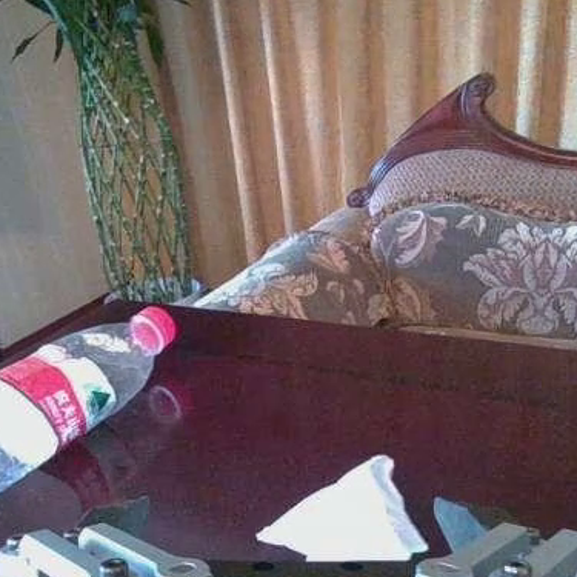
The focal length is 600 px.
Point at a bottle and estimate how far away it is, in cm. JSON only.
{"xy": [26, 423], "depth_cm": 34.4}
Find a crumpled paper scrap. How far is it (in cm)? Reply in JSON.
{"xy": [346, 516], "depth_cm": 26.6}
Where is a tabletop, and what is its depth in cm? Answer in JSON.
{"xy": [517, 430], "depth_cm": 33.9}
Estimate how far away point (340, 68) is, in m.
2.079
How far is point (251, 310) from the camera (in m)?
1.125
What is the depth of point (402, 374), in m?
0.411
